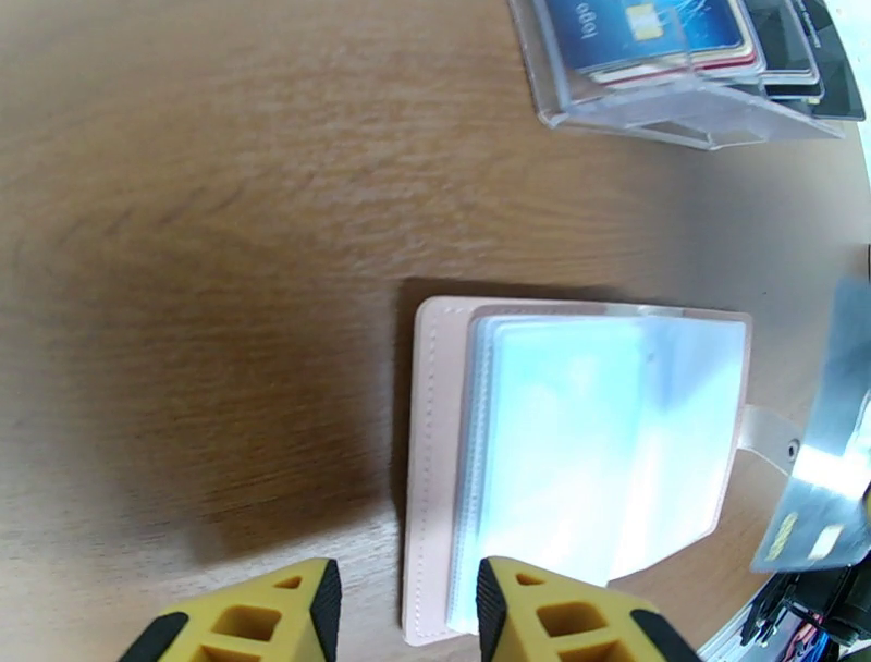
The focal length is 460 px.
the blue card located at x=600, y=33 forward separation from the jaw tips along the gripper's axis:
7 cm
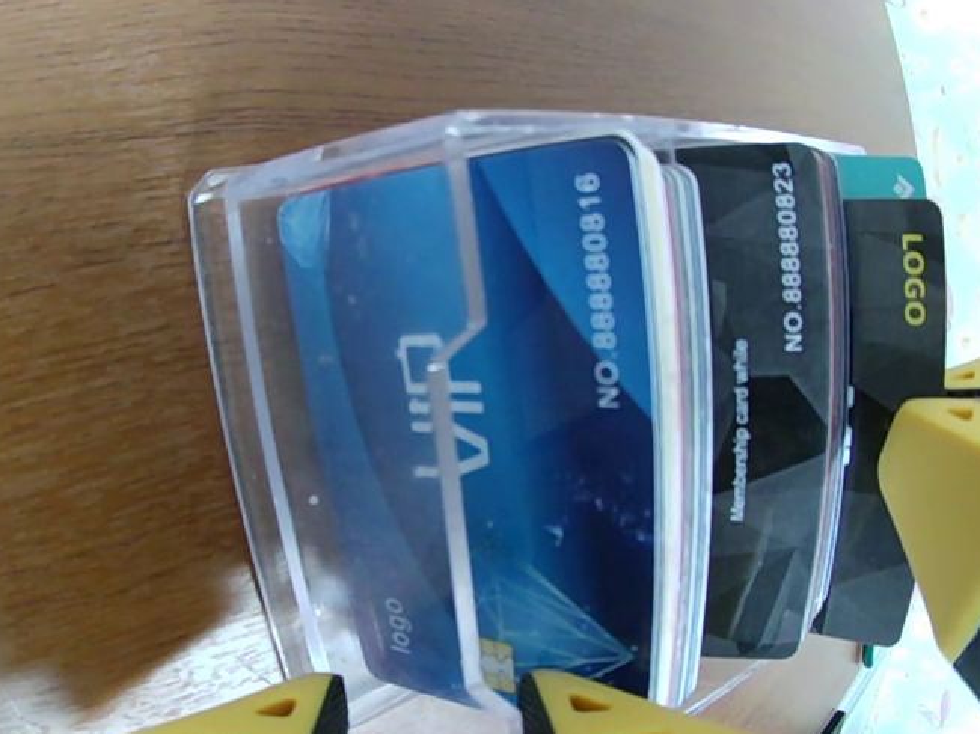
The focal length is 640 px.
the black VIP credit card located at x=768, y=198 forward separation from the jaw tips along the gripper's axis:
2 cm
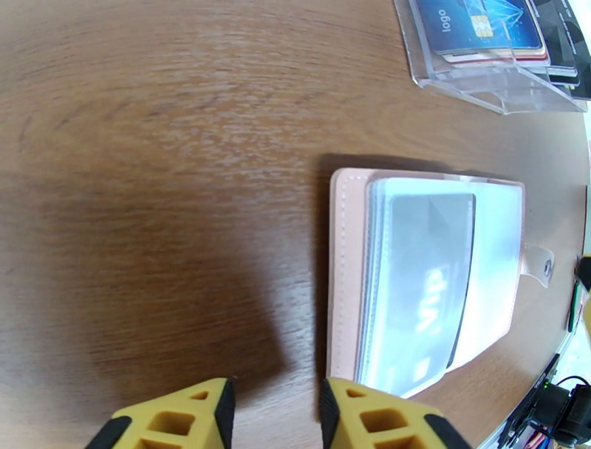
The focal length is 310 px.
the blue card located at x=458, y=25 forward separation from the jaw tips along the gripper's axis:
6 cm
